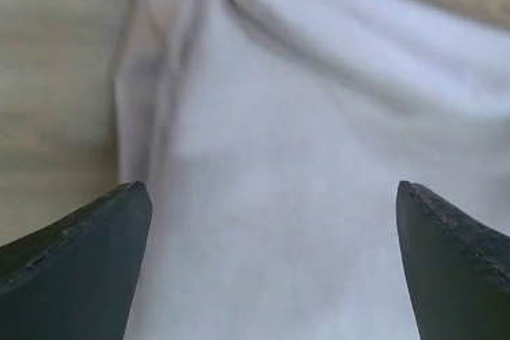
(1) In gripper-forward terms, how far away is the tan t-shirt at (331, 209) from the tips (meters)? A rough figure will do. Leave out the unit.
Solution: 0.05
